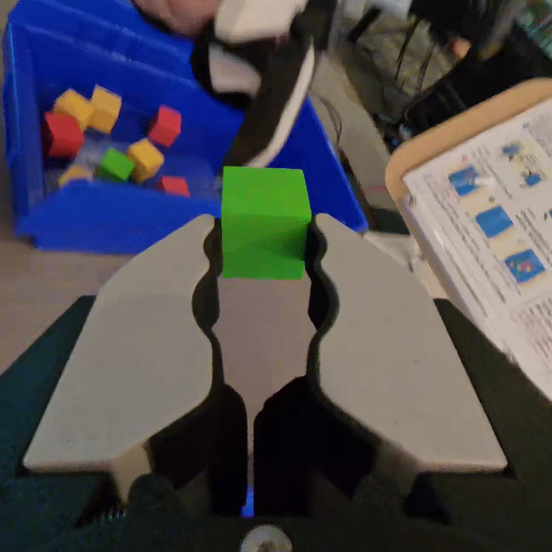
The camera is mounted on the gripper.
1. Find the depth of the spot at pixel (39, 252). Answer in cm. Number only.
32.1
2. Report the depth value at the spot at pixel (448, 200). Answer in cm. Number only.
50.9
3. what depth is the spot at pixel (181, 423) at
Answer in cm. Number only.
6.9
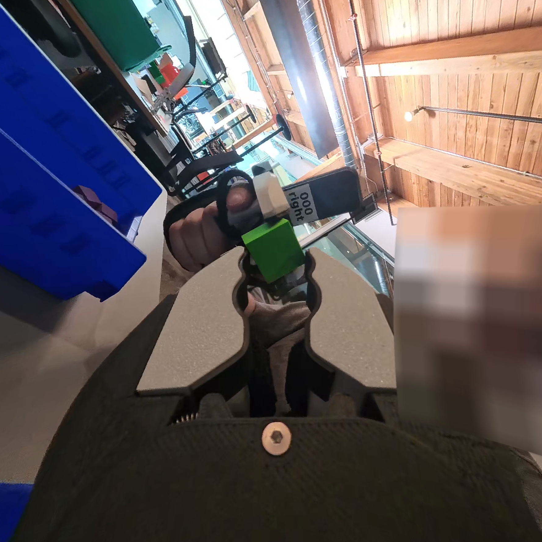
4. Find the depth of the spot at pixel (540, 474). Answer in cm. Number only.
28.6
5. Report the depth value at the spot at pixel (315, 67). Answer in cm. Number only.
364.5
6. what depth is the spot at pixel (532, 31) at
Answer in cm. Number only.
174.7
